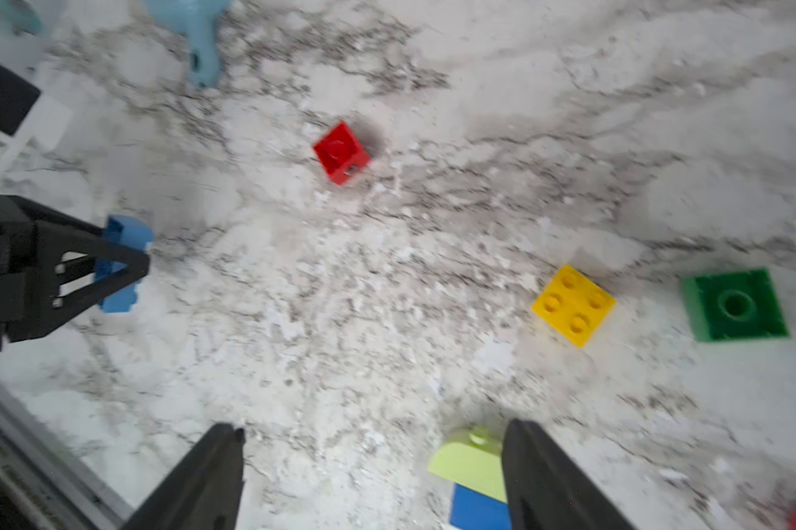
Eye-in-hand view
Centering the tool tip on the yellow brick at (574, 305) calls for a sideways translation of 12cm right.
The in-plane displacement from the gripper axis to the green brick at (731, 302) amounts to 18cm right and 4cm down.
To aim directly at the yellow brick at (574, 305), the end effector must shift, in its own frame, down.
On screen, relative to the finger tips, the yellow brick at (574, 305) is higher.
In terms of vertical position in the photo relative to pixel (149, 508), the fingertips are further up.
